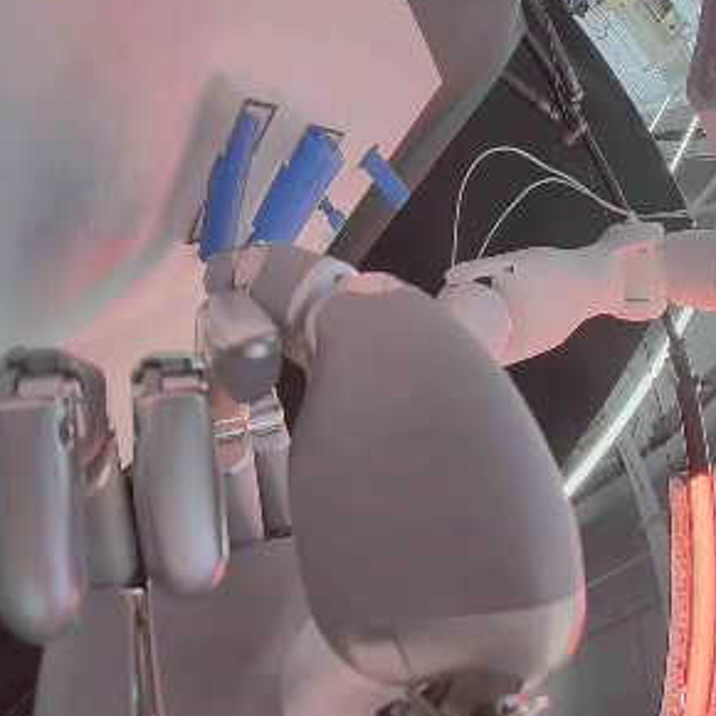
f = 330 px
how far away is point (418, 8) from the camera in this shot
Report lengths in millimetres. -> Somewhere near 152 mm.
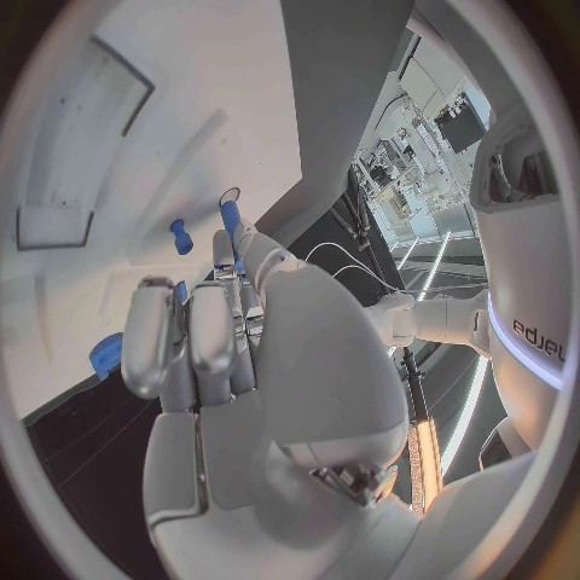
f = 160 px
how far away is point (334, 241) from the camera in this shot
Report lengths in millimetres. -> Somewhere near 648 mm.
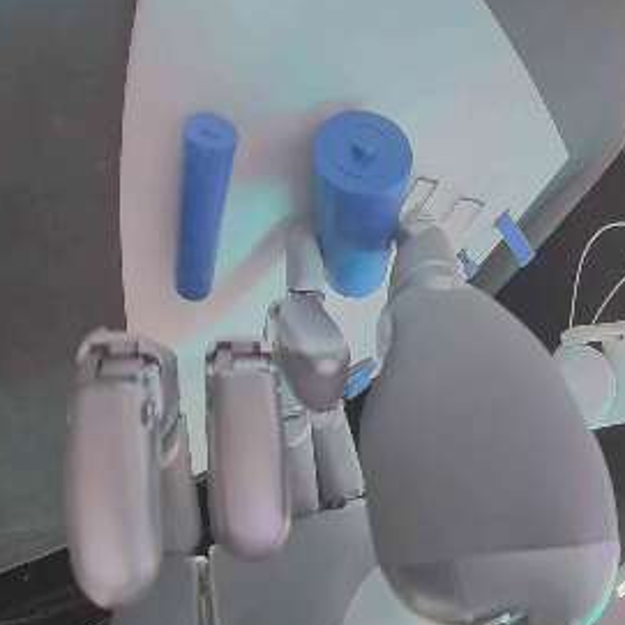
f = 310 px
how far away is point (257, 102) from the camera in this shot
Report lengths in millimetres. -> Somewhere near 84 mm.
